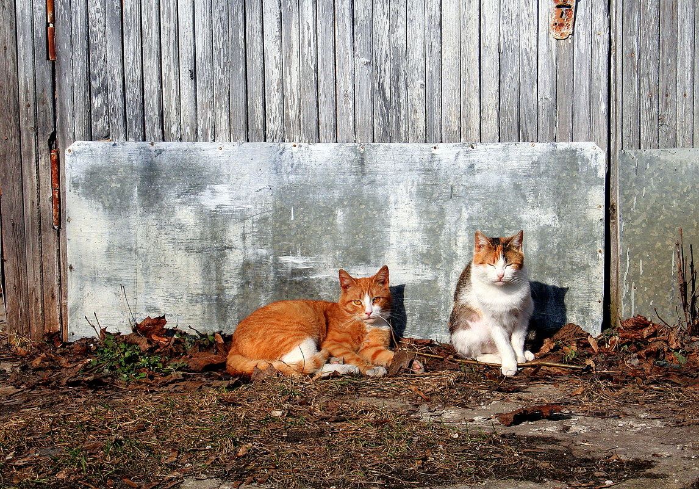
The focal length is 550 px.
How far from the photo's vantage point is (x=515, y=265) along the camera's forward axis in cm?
401

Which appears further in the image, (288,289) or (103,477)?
(288,289)

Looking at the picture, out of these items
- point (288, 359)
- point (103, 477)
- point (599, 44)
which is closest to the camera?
point (103, 477)

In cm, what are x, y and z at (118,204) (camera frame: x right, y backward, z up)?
(-198, -471, 34)

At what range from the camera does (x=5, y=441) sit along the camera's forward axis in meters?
2.91

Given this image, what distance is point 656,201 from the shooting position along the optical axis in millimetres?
4625

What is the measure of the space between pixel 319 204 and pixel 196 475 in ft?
8.65

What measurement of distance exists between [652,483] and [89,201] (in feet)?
14.6

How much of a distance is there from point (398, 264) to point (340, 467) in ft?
7.88

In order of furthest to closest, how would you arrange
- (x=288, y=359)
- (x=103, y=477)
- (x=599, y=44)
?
(x=599, y=44)
(x=288, y=359)
(x=103, y=477)

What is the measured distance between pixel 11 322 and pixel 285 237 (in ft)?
8.19

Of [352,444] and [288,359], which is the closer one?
[352,444]

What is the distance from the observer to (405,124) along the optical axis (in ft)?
15.5

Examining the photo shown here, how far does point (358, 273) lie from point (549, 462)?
97.1 inches

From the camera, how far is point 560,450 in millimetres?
2744

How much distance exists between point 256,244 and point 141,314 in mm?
1171

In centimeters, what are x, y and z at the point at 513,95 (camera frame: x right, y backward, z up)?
(139, -467, 126)

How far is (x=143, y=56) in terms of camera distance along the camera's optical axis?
4656 mm

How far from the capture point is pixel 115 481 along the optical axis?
251cm

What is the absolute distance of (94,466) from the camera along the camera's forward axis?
2615 mm

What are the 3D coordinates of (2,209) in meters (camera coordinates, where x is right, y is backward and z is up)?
(-2.98, -4.74, 0.30)

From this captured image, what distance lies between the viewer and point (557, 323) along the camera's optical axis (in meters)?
4.70

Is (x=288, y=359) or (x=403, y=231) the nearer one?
(x=288, y=359)
